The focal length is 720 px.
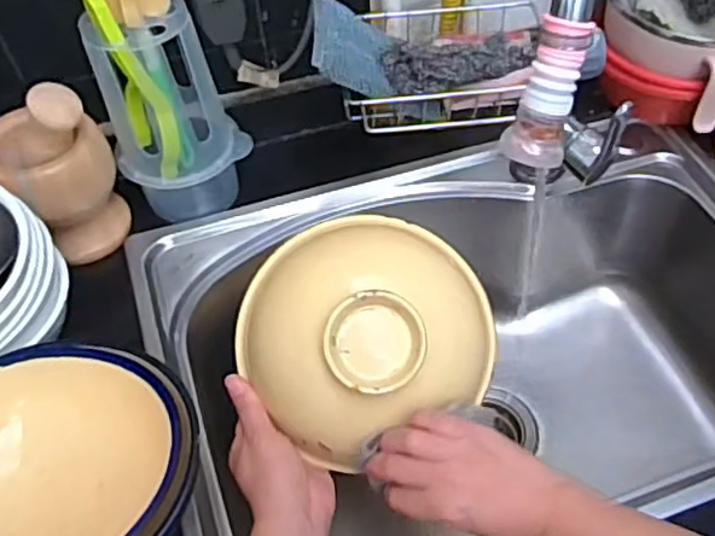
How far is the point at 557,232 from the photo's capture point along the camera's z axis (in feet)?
2.584

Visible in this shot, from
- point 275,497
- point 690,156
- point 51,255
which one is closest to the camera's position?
point 275,497

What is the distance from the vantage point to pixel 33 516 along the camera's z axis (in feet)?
1.532

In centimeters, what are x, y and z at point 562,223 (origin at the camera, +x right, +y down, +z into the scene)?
(22.9, -4.7, 78.3)

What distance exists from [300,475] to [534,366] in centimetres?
39.1

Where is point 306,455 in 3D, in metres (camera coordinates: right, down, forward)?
(-0.036, 0.138, 0.515)

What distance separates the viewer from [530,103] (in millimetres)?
431

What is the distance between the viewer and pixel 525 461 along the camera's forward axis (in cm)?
46.3

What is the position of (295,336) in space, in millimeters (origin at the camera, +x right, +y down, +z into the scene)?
(-43, 51, 520)

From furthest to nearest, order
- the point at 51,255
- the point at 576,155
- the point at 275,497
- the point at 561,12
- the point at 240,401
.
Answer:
the point at 576,155
the point at 51,255
the point at 240,401
the point at 275,497
the point at 561,12

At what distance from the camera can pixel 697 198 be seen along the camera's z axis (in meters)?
0.693

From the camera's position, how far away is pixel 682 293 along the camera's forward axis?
0.753 metres

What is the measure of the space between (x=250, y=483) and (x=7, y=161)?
356mm

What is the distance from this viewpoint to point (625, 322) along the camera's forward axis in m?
0.791

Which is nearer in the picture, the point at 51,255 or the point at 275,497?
the point at 275,497

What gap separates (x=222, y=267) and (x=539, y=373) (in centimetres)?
36.5

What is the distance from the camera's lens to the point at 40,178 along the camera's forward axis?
0.618 metres

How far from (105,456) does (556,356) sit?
0.500 meters

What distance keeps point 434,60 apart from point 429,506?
34.0 centimetres

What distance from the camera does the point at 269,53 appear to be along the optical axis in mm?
741

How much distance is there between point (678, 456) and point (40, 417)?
0.587 m

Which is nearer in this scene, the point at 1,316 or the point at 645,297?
the point at 1,316
